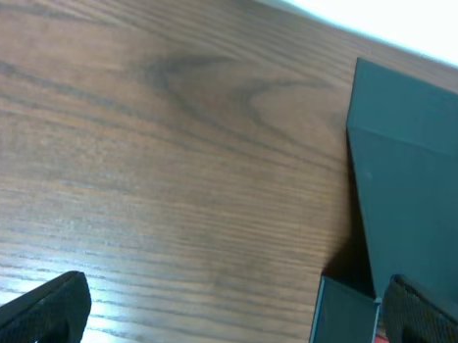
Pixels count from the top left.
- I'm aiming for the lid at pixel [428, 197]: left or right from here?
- right
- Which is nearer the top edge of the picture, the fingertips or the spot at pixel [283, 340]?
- the fingertips
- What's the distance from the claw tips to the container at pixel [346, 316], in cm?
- approx. 23.9 cm
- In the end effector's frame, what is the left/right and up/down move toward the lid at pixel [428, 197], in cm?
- right by 20.7 cm, then down by 9.6 cm
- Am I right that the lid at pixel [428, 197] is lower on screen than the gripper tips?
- no
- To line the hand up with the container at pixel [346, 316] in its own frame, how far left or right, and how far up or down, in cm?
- right by 10.3 cm, then down by 17.0 cm
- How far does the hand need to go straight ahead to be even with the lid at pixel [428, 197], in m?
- approx. 0.223 m
